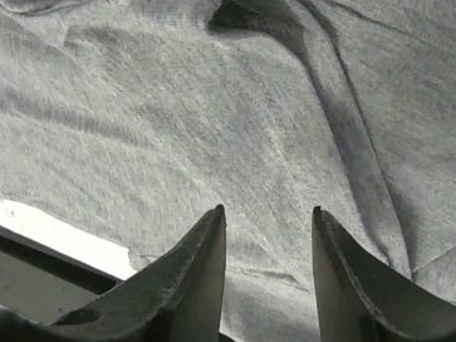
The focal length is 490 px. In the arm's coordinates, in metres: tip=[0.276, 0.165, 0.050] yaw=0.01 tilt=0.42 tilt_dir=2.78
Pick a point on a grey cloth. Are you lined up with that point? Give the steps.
Grey cloth: pixel (417, 44)
Where the gripper would land: (306, 151)
Offset right in the image ~ 0.029 m
Offset up in the image ~ 0.047 m
Image right, in the arm's axes = (cos(yaw), sin(yaw)) = (cos(0.01), sin(0.01)) = (1.000, 0.010)
Image up, in the arm's axes = (-sin(yaw), cos(yaw)) = (-0.010, 1.000)
Move = offset right * image right + offset up * image up = 0.029 * (1.000, 0.010) + 0.047 * (-0.010, 1.000) = (0.029, 0.047) m
New position = tip + move = (0.276, 0.165) + (0.029, 0.047) = (0.305, 0.212) m
Length of the move = sqrt(0.029**2 + 0.047**2) = 0.055 m
Lined up (within 0.02 m)? 0.055 >= 0.02, so no
